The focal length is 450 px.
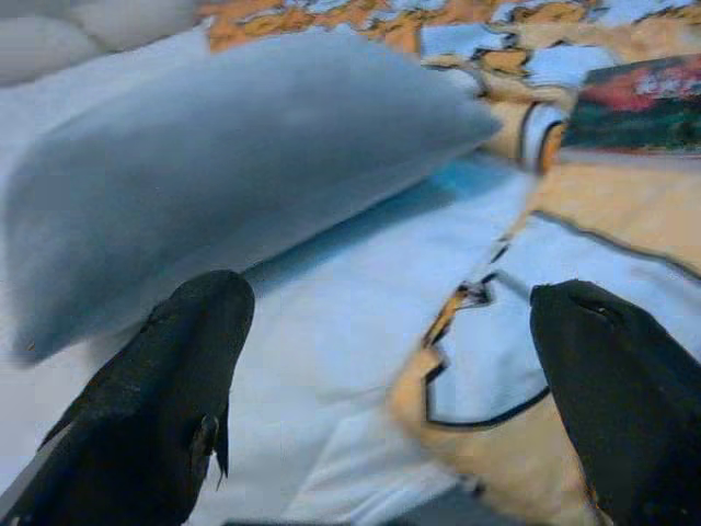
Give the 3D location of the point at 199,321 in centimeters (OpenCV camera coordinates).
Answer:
(-2.6, 1.0, 7.5)

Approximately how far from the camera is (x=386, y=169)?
349 millimetres

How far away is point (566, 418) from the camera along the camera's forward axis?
0.292 feet

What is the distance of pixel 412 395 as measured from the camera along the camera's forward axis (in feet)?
0.896

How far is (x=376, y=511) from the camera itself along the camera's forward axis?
0.266 meters

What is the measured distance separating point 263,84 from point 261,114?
24 millimetres

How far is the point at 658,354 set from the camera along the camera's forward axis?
68 mm

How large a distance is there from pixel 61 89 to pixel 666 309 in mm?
1018

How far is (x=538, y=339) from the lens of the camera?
0.102m

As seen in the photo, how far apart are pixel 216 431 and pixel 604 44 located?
62.6 cm

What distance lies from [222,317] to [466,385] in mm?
217

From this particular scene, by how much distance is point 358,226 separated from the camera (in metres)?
0.394

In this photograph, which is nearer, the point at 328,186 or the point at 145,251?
the point at 145,251

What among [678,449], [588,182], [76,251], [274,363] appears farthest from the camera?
[588,182]

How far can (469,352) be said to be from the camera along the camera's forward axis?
28.2 centimetres

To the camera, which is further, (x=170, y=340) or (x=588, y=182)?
(x=588, y=182)

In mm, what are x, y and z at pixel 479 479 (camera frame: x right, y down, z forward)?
(74, 128, 263)
